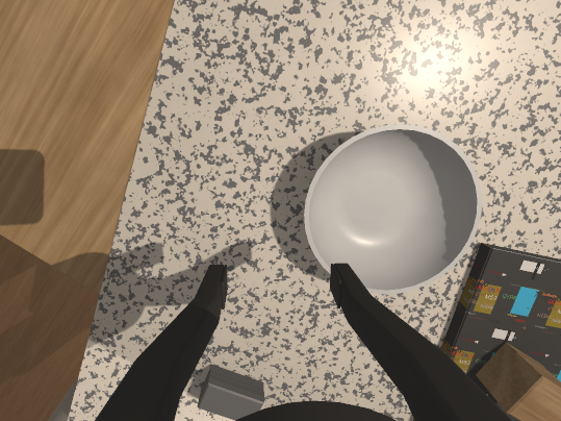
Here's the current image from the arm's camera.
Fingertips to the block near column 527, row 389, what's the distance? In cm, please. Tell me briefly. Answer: Roughly 20.0 cm.
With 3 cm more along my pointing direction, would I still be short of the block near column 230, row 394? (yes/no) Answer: Yes
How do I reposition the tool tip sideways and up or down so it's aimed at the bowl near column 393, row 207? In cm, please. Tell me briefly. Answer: Approximately 8.7 cm to the right and 1.1 cm up.
